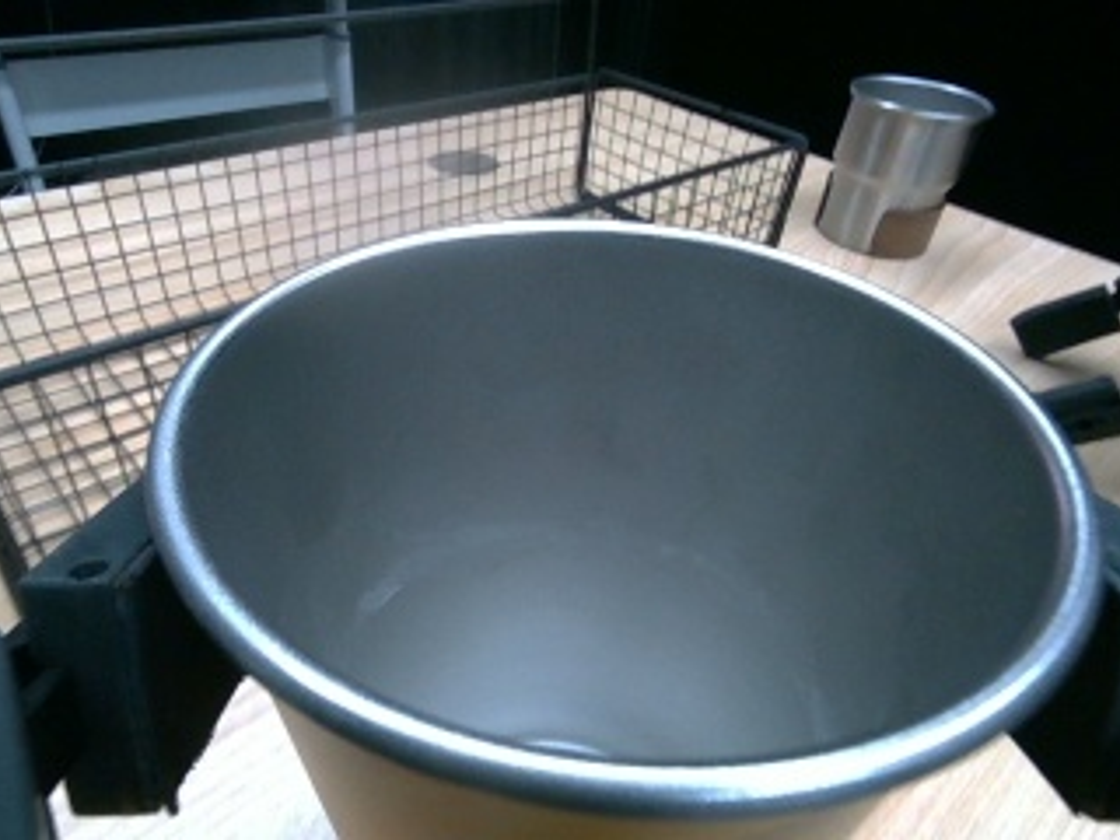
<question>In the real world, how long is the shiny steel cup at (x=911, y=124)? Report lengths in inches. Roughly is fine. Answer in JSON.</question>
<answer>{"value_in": 4}</answer>
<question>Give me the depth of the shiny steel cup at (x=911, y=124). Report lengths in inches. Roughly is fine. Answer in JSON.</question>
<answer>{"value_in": 16}</answer>
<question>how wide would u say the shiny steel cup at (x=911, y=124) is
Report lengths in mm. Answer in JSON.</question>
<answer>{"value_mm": 64}</answer>
